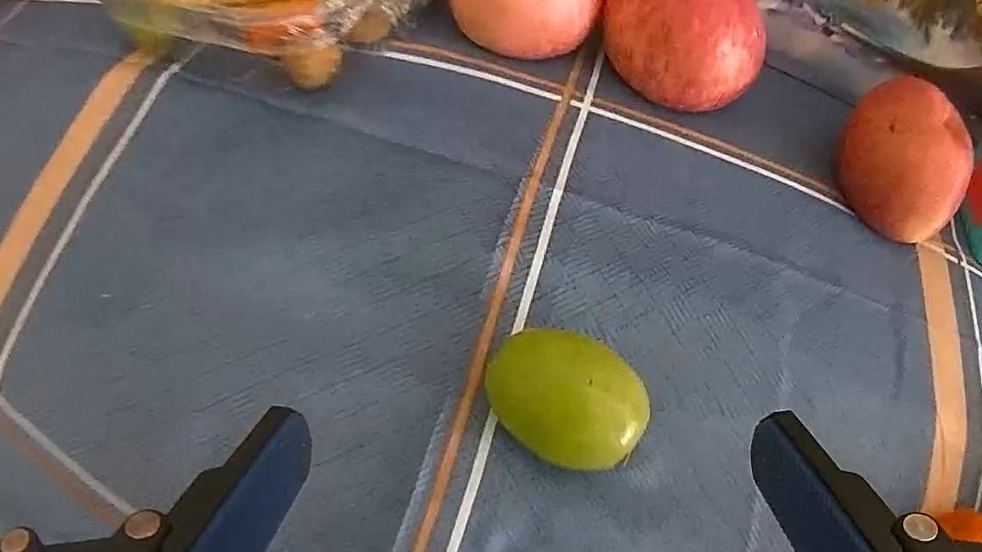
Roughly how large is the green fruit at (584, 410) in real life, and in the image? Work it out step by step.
True size ≈ 4.8 cm
Edge pixels: (499, 349), (634, 446)
Apparent size = √((634 - 499)² + (446 - 349)²) = 166 px
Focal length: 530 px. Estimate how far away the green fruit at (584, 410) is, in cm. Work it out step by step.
Distance = focal length · true size / apparent size = 530 · 4.8 / 166 = 15.3 cm
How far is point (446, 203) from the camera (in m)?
0.194
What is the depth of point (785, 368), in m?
0.182
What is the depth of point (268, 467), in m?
0.082
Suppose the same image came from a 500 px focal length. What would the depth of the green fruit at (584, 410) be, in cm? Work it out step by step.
Distance = focal length · true size / apparent size = 500 · 4.8 / 166 = 14.5 cm
